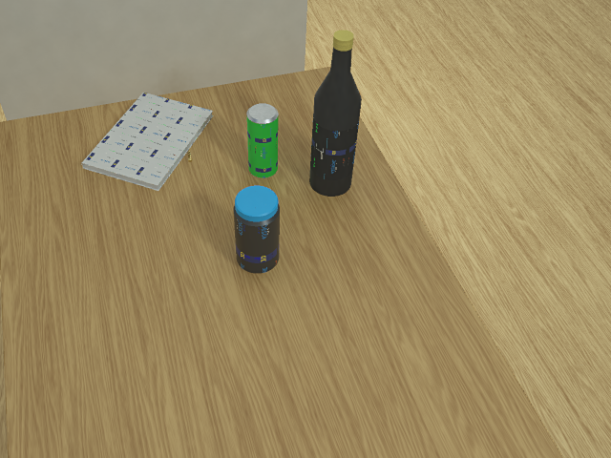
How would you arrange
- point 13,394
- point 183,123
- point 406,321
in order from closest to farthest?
point 13,394 → point 406,321 → point 183,123

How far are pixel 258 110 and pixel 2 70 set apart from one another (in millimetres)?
653

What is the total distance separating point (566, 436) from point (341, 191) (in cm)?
87.1

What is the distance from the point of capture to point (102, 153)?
1.23 meters

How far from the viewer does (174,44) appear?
152.2cm

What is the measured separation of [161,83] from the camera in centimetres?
158.6

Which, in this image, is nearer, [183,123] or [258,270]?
[258,270]

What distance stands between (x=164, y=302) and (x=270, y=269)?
173mm

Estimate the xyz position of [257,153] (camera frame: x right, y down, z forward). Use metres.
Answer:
(-0.084, -0.132, 1.175)

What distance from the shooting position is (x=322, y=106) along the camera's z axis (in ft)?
3.50

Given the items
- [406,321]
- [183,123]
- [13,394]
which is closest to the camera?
[13,394]

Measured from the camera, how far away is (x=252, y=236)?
1.00 m

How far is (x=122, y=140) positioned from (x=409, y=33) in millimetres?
1749

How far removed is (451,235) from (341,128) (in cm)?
100.4

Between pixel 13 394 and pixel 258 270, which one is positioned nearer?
pixel 13 394

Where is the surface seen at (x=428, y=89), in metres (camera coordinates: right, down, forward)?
(0.446, -0.509, 2.471)

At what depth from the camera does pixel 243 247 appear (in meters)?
1.03

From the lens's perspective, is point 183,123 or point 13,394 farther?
point 183,123

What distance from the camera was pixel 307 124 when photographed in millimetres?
1330

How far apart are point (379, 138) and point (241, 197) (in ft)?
4.42

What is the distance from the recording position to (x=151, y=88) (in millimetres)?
1586

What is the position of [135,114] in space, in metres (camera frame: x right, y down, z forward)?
(-0.332, -0.224, 1.311)

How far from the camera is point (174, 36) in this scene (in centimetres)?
150.8
